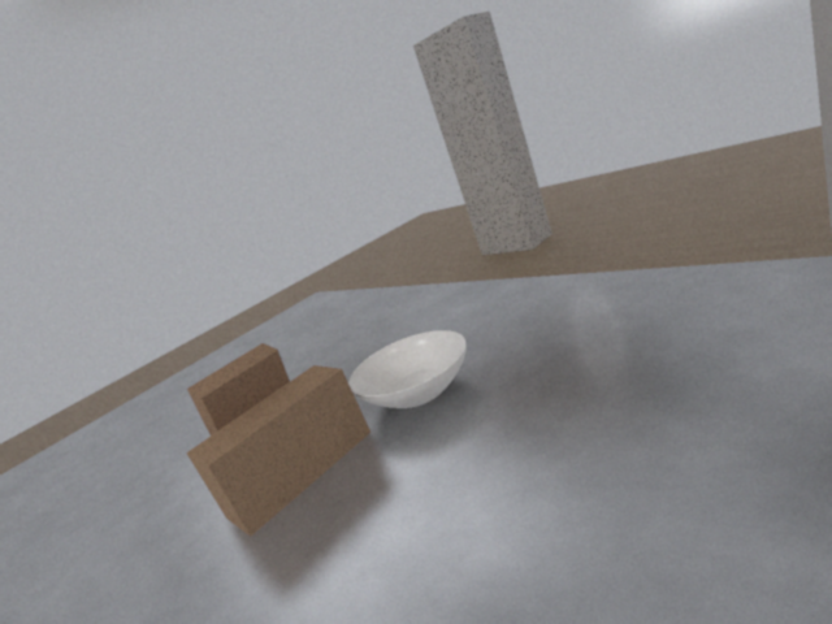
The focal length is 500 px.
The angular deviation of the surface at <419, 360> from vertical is 48 deg.
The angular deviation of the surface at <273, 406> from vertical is 90 deg.
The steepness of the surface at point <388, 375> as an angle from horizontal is 42 deg.
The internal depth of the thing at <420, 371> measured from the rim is 1.1 inches.
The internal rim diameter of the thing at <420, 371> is 4.1 inches.
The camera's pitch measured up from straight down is 72 deg.
